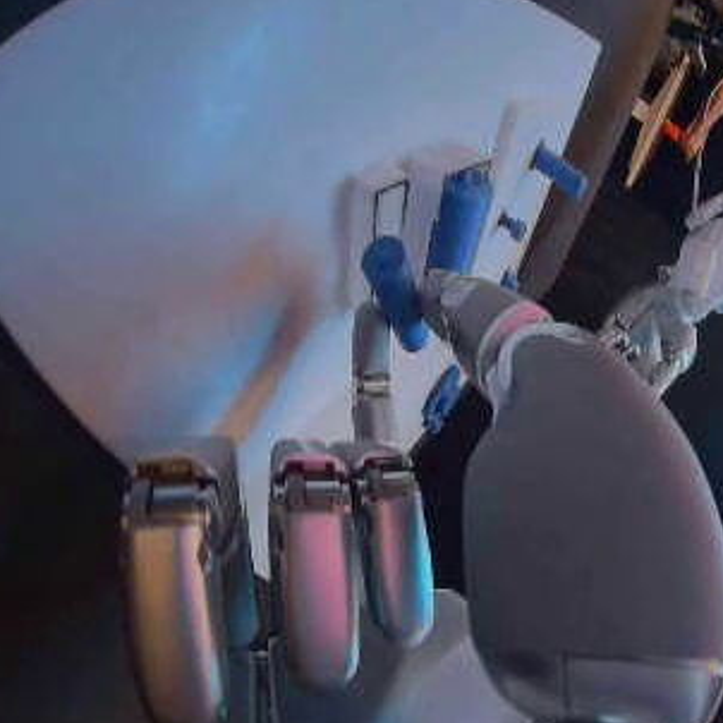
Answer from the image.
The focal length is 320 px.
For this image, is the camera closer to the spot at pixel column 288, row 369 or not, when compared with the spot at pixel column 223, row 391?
no
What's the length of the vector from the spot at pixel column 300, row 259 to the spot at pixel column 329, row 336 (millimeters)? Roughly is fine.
about 44 millimeters
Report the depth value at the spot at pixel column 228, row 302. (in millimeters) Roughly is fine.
about 110 millimeters
